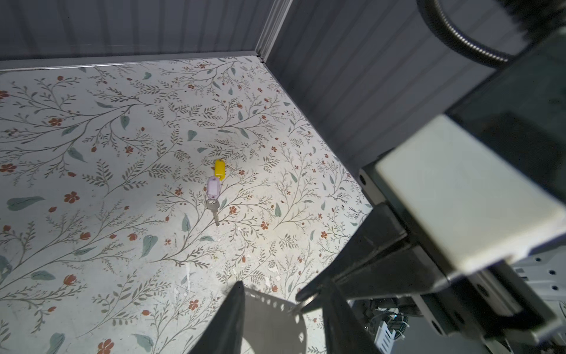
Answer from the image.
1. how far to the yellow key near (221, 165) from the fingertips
0.377 meters
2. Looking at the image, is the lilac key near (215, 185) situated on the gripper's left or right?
left
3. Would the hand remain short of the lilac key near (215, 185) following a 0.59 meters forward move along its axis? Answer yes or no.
no
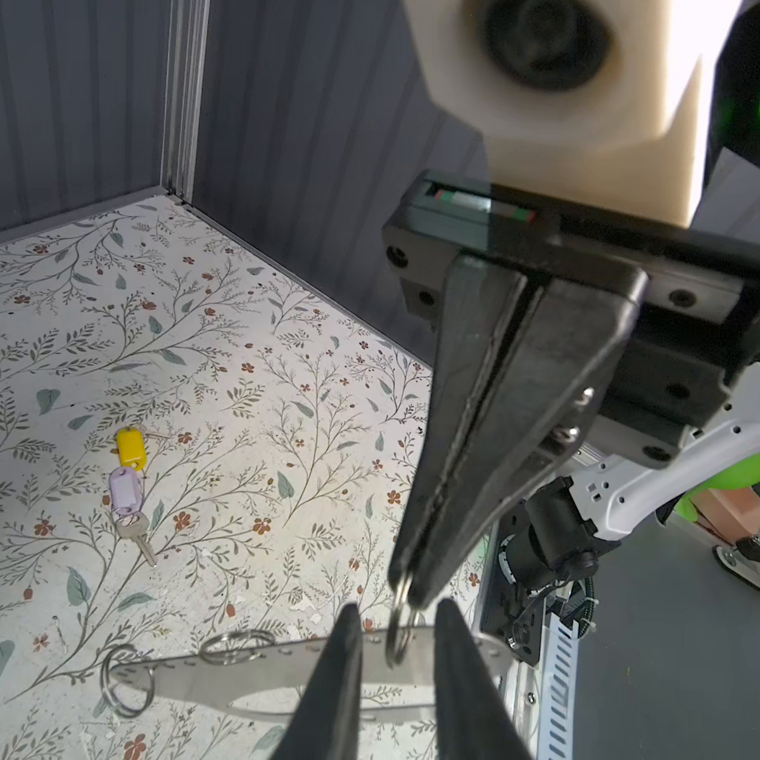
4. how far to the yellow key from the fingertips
0.429 meters
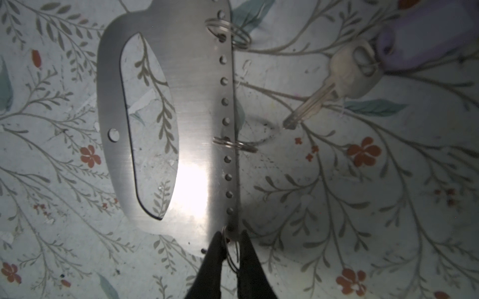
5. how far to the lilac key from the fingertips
0.125 meters
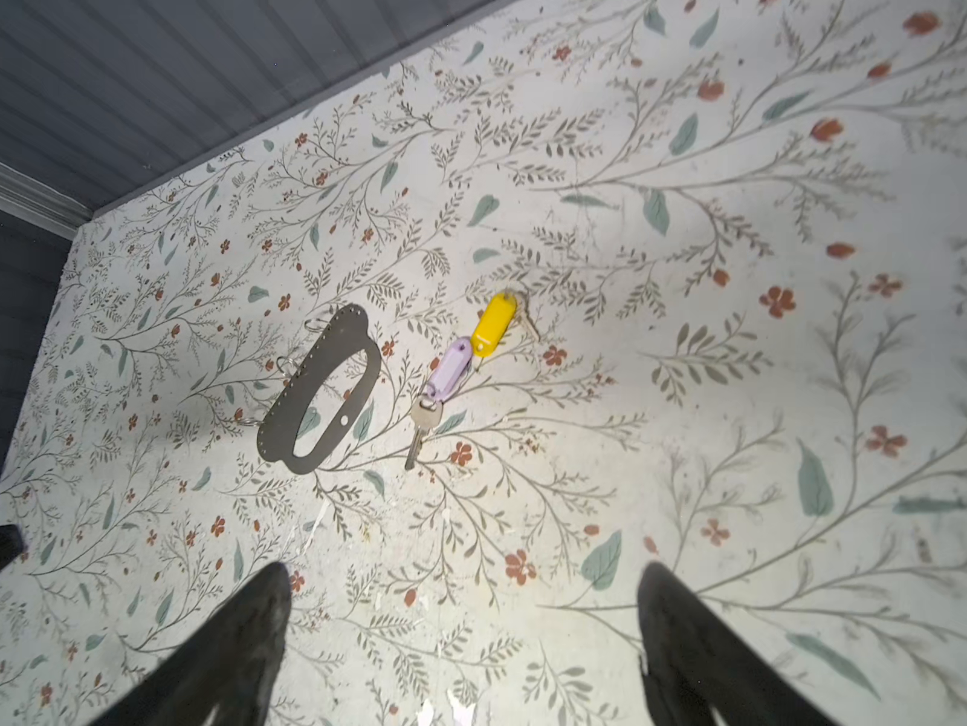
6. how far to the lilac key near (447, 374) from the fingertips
0.211 meters
